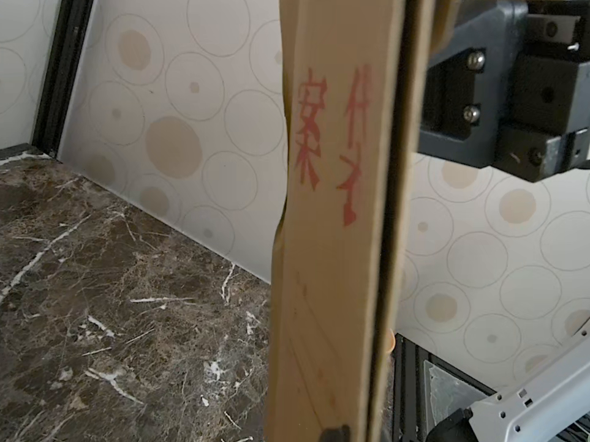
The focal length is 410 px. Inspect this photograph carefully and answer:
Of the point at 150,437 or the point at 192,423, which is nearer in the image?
the point at 150,437

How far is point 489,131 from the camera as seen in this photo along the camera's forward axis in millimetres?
173

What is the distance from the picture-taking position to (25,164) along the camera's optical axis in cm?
71.6

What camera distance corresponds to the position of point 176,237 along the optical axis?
727 mm

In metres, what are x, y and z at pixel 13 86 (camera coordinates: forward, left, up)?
(0.711, 0.433, 0.199)

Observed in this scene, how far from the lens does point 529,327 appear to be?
2.310 ft

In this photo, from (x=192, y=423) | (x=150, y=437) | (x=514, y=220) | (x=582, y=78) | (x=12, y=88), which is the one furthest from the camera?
(x=12, y=88)

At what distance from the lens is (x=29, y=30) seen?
683 mm

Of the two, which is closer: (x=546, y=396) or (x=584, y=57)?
(x=584, y=57)

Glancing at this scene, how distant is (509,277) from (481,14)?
63.9 centimetres

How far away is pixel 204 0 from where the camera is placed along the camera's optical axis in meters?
0.668

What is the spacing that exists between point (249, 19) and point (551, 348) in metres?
0.753

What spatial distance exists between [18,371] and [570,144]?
519 mm

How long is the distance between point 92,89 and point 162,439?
0.578m

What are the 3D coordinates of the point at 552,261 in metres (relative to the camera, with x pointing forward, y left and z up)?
(0.653, -0.444, -0.065)

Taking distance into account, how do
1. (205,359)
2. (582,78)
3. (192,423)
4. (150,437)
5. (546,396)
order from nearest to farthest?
(582,78) → (546,396) → (150,437) → (192,423) → (205,359)

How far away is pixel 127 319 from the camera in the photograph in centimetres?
55.8

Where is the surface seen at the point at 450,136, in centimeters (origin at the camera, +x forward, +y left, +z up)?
(17.6, -7.0, 3.5)

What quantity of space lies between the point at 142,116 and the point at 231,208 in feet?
0.702

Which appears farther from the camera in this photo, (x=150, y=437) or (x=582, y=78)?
(x=150, y=437)

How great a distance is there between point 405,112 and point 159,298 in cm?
59.1

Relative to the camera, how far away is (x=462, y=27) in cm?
15.3

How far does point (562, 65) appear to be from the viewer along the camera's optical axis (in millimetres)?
147
